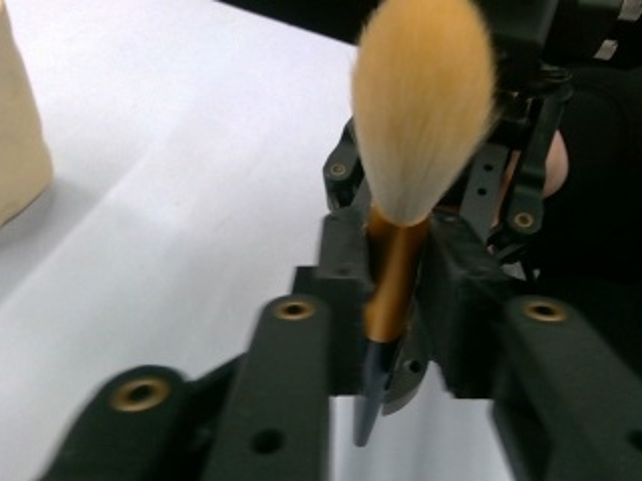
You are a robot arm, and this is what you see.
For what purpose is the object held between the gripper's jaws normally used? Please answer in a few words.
Applying makeup

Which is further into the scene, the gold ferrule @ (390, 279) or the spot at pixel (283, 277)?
spot at pixel (283, 277)

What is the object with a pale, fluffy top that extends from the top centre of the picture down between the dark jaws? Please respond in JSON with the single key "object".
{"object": "brush"}

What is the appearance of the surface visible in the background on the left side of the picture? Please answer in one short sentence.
The surface is white and largely plain.

